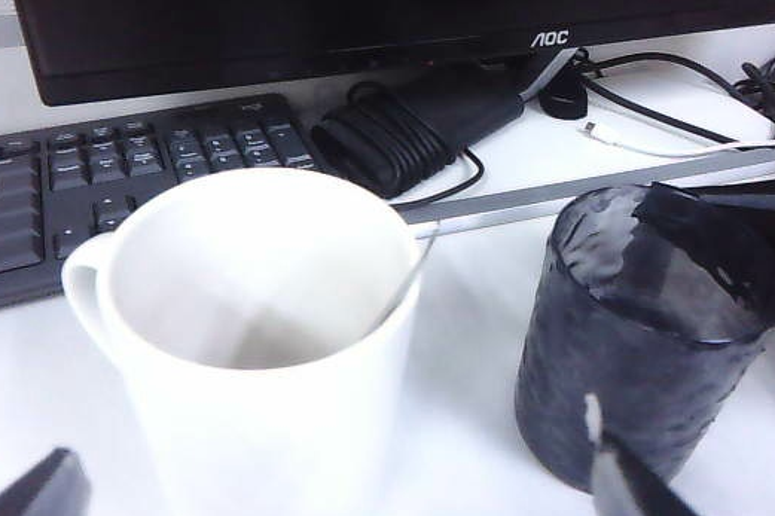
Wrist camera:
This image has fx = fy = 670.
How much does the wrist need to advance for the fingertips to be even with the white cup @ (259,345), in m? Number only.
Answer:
0.120
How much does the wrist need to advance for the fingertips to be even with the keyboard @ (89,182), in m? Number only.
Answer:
0.259
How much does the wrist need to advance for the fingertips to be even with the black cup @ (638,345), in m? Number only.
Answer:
0.090
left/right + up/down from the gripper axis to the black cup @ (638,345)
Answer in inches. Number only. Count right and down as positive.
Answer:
+3.2, +2.3
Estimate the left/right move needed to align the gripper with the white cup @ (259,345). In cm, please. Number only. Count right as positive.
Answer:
-4.2
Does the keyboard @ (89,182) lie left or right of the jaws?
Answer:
left
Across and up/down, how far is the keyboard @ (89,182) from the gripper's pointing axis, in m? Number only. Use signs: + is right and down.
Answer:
-0.161, +0.095
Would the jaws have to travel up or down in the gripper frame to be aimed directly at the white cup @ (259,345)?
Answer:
down
